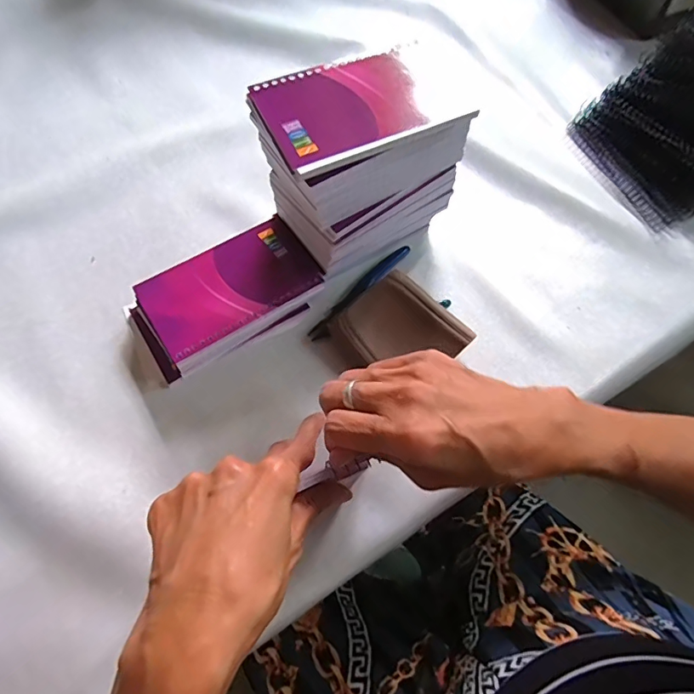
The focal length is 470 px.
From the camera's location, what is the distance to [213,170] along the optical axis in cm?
47.5

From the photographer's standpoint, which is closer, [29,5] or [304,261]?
[304,261]

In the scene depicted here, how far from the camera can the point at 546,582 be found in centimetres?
44.8

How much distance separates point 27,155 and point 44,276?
0.152 m

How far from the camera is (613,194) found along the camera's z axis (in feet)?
1.552

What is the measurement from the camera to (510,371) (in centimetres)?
38.9

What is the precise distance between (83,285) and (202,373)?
143 millimetres

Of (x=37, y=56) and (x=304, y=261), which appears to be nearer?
(x=304, y=261)

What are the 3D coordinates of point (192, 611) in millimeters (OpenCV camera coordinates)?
(-63, 108, 193)

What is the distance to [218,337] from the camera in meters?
0.358

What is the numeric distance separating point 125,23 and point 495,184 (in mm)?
479

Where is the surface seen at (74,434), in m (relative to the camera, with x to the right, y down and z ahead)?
(-0.204, 0.065, 0.356)

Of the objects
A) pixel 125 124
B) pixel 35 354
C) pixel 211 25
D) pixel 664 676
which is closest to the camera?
pixel 664 676

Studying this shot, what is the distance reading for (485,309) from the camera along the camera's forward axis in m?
0.414

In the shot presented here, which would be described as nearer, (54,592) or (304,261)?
(54,592)

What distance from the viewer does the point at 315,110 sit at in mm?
310

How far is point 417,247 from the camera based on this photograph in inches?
17.36

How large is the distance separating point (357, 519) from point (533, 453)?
148 millimetres

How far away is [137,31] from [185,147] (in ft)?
0.670

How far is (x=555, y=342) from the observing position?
396 millimetres

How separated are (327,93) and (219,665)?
12.75 inches

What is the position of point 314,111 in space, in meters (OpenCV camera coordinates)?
(-0.021, -0.153, 0.308)

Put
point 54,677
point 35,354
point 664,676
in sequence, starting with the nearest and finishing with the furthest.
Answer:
point 54,677
point 664,676
point 35,354
